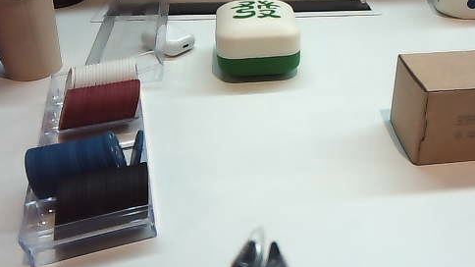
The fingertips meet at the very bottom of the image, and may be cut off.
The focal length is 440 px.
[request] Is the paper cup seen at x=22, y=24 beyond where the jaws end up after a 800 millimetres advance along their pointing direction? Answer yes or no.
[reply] no
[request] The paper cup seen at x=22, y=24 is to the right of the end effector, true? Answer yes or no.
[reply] no
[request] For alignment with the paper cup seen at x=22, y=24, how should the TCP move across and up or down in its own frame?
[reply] left 263 millimetres; down 80 millimetres
